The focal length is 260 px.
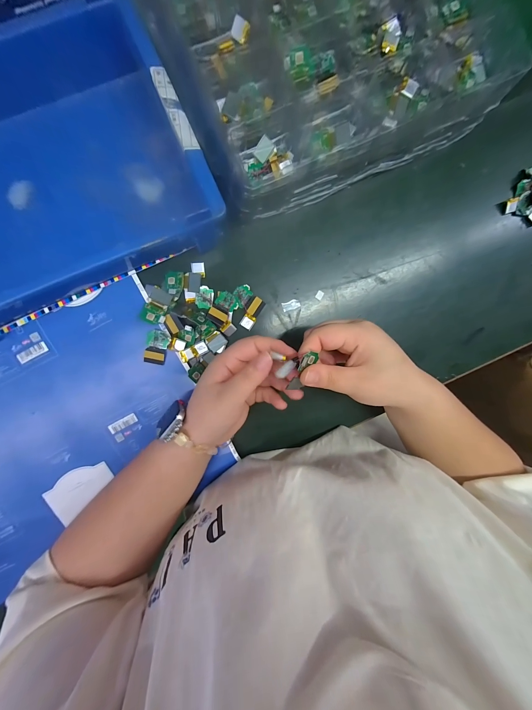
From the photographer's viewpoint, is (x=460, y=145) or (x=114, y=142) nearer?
(x=114, y=142)

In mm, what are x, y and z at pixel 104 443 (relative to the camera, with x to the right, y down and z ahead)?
(-190, 105, 301)

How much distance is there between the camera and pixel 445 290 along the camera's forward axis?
1.078 feet

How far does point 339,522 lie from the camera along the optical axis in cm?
20.1

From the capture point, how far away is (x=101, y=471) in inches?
11.80

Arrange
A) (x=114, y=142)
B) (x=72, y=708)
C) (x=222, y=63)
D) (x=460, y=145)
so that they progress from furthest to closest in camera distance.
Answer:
(x=460, y=145), (x=114, y=142), (x=222, y=63), (x=72, y=708)

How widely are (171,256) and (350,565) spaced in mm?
324

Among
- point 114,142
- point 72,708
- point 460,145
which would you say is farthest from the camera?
point 460,145

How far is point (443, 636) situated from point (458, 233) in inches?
15.23

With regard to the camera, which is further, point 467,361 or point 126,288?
point 467,361

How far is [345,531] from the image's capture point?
19.5cm

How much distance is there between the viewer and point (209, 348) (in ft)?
0.975

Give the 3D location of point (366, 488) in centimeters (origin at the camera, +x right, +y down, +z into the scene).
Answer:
(8.3, 11.0, 21.1)

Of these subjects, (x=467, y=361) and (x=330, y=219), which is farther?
(x=467, y=361)

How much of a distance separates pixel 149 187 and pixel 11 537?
1.418 feet

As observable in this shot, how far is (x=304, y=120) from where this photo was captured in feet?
0.834

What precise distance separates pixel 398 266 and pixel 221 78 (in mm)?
268

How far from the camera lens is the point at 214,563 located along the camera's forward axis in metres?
0.187

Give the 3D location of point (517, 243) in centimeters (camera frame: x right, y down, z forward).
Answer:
(32.3, -14.4, 32.9)

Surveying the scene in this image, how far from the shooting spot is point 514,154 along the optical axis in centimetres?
32.4

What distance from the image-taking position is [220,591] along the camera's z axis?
170 mm

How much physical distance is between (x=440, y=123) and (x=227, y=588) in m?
0.452

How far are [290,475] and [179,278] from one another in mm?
236
